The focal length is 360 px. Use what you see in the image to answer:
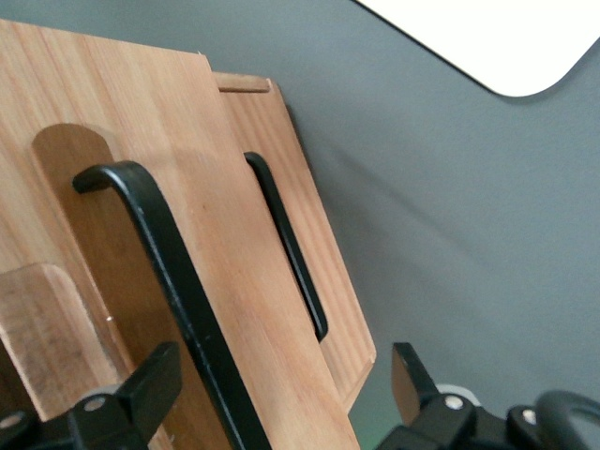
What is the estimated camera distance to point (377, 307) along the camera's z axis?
16.21 inches

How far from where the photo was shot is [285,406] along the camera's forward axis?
216 millimetres

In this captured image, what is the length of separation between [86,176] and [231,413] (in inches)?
4.37

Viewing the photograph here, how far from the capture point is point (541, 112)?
286mm

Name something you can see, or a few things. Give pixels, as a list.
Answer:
- black wire handle (178, 282)

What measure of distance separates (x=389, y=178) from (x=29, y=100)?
0.959ft

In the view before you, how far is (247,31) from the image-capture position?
0.388 meters

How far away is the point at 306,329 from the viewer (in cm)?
25.6

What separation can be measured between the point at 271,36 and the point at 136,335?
1.093 ft

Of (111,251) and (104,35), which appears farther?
(104,35)

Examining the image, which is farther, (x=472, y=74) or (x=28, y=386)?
(x=472, y=74)

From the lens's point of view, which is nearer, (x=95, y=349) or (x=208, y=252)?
(x=95, y=349)

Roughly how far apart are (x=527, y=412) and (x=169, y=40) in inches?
19.57

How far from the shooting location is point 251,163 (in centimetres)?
27.7

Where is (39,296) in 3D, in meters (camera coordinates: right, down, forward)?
(-0.100, 0.027, 0.135)

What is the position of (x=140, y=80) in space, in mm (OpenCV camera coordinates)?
(-84, -75, 184)

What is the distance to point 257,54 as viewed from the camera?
1.281ft

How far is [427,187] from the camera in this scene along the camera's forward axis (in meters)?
0.346
